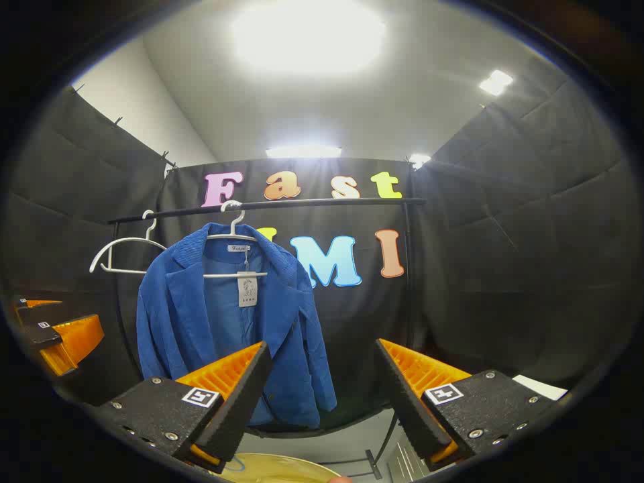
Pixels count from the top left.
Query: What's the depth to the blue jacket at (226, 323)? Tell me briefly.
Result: The blue jacket at (226, 323) sits about 41.9 centimetres away.
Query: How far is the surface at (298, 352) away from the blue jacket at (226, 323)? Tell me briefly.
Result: It comes to 20.0 centimetres.
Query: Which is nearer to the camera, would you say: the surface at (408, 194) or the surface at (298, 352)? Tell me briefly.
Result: The surface at (298, 352), it seems.
